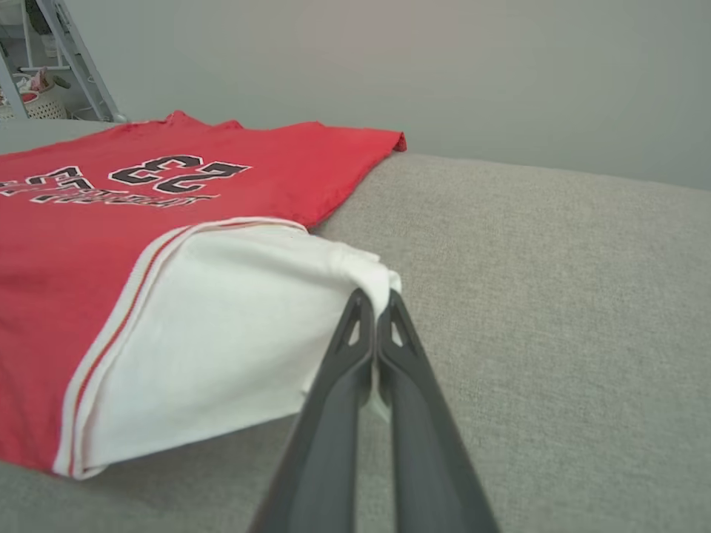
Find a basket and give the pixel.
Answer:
(31,97)

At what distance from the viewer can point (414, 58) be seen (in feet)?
1.595

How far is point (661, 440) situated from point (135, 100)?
0.924 m

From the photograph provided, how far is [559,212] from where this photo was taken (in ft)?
0.953

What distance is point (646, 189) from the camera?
0.324 meters

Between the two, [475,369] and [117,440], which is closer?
[117,440]

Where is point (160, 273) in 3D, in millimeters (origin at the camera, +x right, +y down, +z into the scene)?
(-78, 3, 146)

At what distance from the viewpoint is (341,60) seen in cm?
52.4

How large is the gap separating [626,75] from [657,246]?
279mm

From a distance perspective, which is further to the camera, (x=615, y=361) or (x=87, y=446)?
(x=615, y=361)

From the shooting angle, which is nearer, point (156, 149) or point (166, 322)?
point (166, 322)

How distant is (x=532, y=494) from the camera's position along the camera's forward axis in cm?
15.2

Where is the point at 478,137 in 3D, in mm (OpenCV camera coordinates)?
(179, -189, 526)

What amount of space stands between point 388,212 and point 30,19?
272.6 cm

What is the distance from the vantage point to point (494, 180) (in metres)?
0.337

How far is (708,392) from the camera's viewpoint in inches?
7.07

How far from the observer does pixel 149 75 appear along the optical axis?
67.6 cm

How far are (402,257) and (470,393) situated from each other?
0.103 metres
